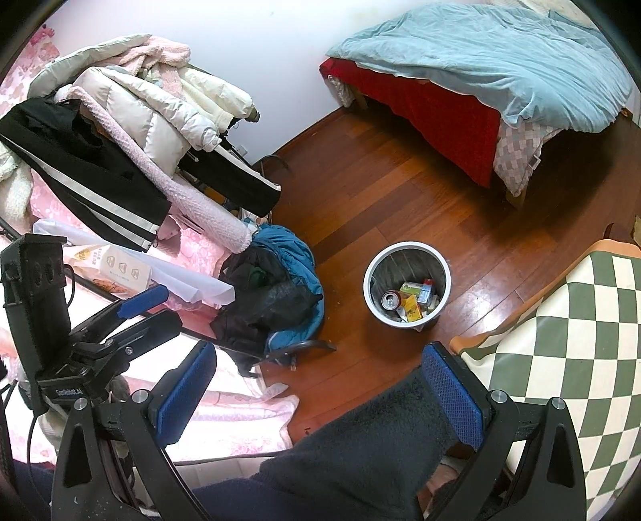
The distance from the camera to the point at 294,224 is 1.394 metres.
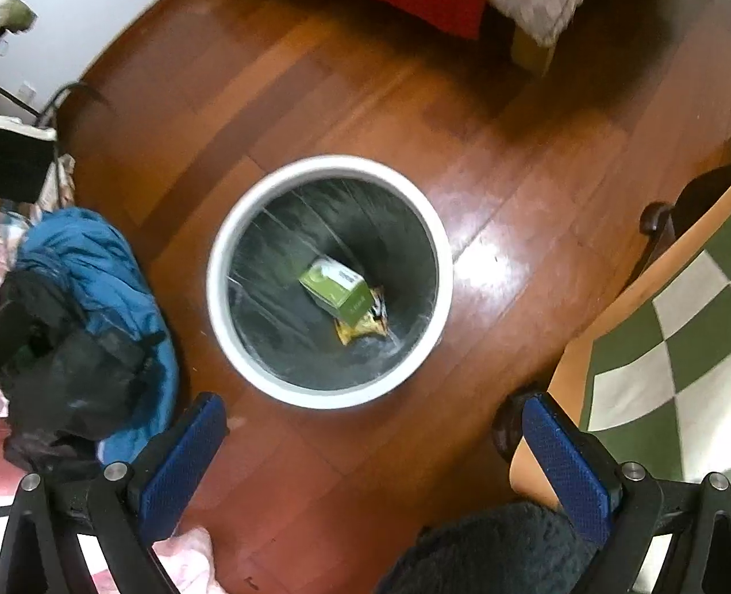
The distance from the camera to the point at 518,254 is 0.573 metres.
